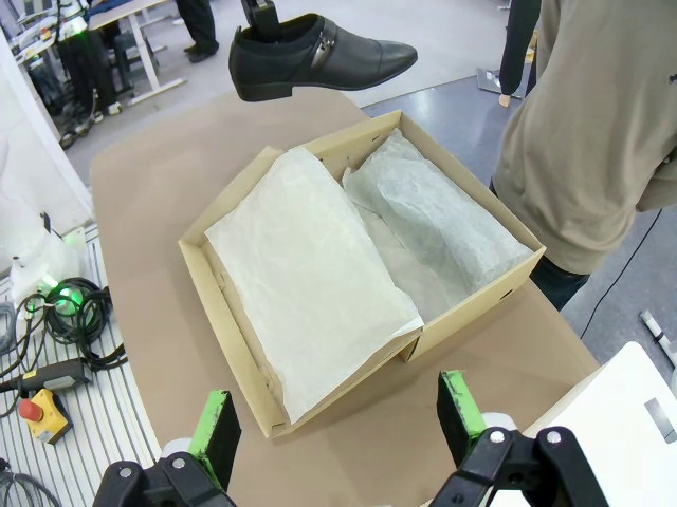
Give me the range from the camera to the surface at (184,391). (Unit: cm) Roughly is fine. Format: JSON
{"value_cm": 50}
Give me the range from the camera to the surface at (312,435). (Unit: cm) Roughly is fine. Format: JSON
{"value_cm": 45}
Give me the range from the camera to the surface at (377,387). (Unit: cm) Roughly is fine. Format: JSON
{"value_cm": 47}
Give me the range from the camera to the surface at (62,80). (Unit: cm) Roughly is fine. Format: JSON
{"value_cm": 215}
Give me the range from the camera to the surface at (526,212). (Unit: cm) Roughly is fine. Format: JSON
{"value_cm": 57}
Give me the range from the camera to the surface at (638,189). (Unit: cm) Roughly is fine. Format: JSON
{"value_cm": 40}
Report the depth value at the surface at (425,276). (Unit: cm) Roughly is fine. Format: JSON
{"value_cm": 52}
How far is the surface at (425,276) to the surface at (184,391)? (Unit: cm) Roughly is fine. Format: JSON
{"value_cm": 38}
